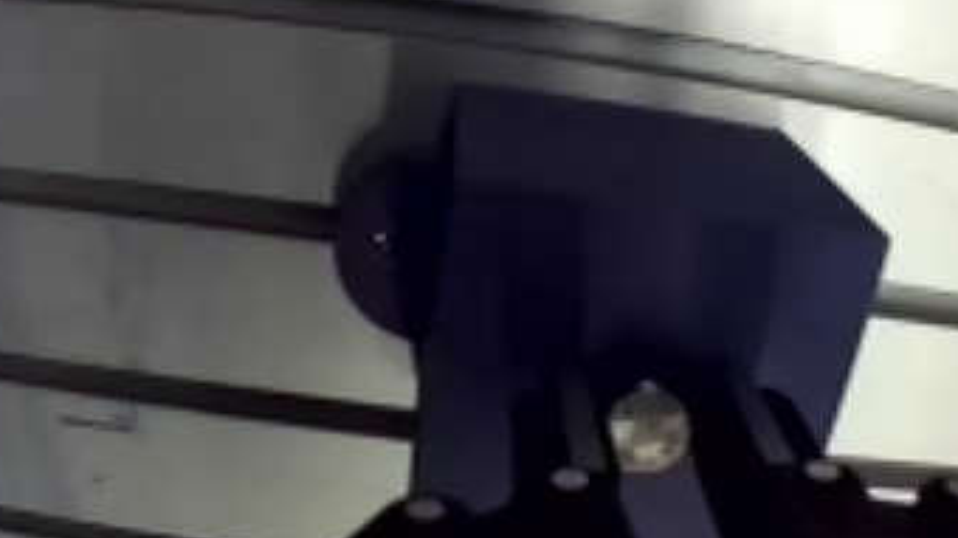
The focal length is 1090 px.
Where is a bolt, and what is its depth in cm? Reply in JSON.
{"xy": [643, 421], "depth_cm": 17.9}
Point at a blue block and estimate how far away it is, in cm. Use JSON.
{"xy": [641, 280], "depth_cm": 17.7}
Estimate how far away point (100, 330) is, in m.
0.258
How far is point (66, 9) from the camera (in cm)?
22.6
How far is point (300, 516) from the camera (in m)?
0.280
